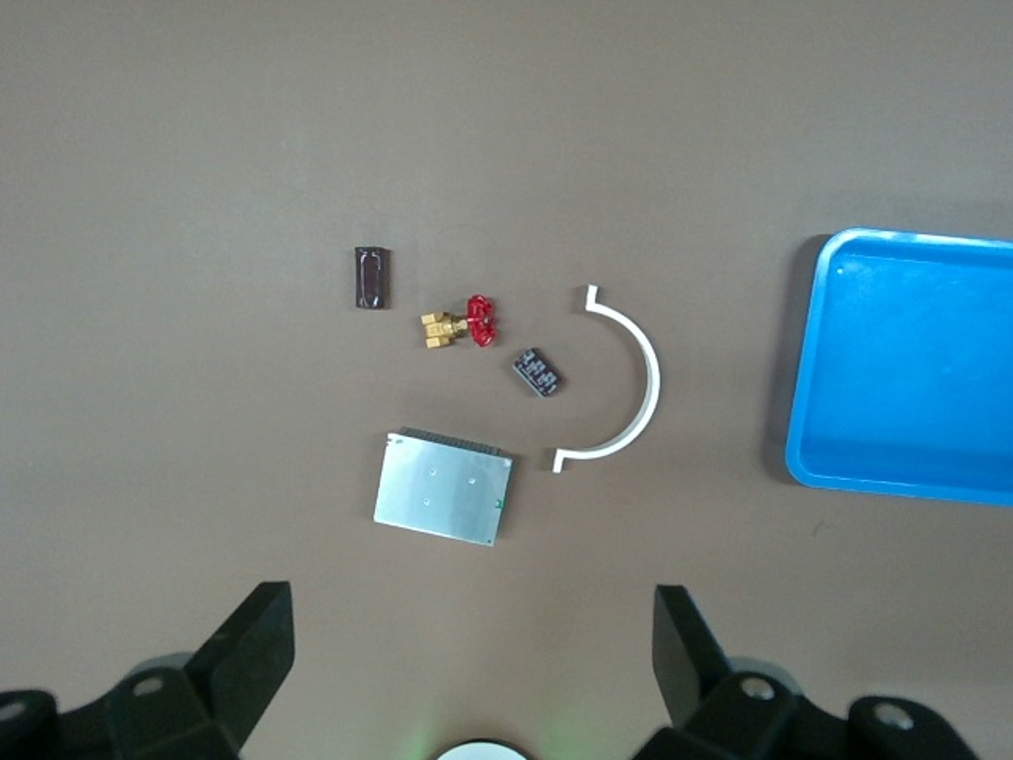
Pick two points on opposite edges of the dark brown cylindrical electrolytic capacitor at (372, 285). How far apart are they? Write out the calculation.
Real size ≈ 6.3 cm
Endpoints: (372, 247), (372, 309)
Apparent size = 309 - 247 = 62 px
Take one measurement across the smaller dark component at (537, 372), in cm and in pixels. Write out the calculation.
Real size ≈ 5.3 cm
Endpoints: (520, 353), (555, 392)
Apparent size = √((555 - 520)² + (392 - 353)²) = 52 px
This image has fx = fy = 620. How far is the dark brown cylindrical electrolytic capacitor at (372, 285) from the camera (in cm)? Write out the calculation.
Distance from the camera = focal length × real size / apparent size = 620 × 6.3 / 62 = 63.0 cm
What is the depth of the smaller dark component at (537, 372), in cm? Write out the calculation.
Distance from the camera = focal length × real size / apparent size = 620 × 5.3 / 52 = 63.2 cm
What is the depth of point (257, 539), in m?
0.694
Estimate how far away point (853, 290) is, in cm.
62.6
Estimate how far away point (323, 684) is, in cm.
71.9
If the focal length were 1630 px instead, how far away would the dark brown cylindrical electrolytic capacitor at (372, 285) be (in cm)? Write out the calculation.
Distance from the camera = focal length × real size / apparent size = 1630 × 6.3 / 62 = 165.6 cm
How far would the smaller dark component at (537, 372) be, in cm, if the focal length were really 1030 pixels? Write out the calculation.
Distance from the camera = focal length × real size / apparent size = 1030 × 5.3 / 52 = 105.0 cm
